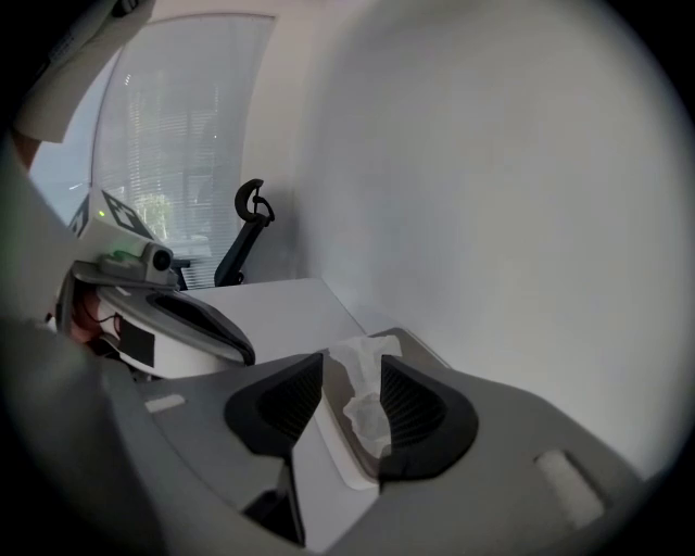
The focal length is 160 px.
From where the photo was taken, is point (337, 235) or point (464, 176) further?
point (337, 235)

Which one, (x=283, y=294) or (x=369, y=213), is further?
(x=283, y=294)

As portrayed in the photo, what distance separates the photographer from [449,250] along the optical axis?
0.502ft

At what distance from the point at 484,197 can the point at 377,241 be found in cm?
16.3

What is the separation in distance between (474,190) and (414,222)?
0.078 meters

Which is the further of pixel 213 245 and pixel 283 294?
pixel 213 245

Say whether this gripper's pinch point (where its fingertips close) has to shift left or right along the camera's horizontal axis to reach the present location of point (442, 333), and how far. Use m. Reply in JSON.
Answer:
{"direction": "right", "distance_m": 0.115}

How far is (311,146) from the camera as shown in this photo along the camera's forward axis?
491 millimetres

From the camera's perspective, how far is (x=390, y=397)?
0.080 m

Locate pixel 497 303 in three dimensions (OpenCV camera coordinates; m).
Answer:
(0.130, 0.024, 0.113)

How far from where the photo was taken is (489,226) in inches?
4.48

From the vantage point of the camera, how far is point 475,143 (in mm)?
104

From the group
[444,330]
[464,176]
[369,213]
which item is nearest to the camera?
[464,176]

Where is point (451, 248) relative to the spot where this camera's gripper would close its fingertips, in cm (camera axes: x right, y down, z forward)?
(11.2, -8.2, 4.4)

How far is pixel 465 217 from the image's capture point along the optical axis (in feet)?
0.434

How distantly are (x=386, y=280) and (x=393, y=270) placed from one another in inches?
0.90

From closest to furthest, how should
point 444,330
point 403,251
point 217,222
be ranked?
point 444,330 → point 403,251 → point 217,222

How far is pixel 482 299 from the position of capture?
126mm

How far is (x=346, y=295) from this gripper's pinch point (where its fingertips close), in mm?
262

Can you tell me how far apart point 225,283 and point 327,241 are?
43.7cm

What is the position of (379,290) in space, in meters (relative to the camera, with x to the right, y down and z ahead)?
(0.050, 0.023, 0.264)

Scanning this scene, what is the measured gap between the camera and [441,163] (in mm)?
141

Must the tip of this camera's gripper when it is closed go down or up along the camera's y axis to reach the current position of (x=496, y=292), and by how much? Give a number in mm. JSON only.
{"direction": "up", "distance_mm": 39}

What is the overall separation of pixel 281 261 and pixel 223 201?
0.519 meters

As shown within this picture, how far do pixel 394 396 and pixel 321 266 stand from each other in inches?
17.28

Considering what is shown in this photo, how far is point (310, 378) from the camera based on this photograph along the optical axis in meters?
0.082

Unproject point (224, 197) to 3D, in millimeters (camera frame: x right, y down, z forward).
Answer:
(-734, -468, 773)
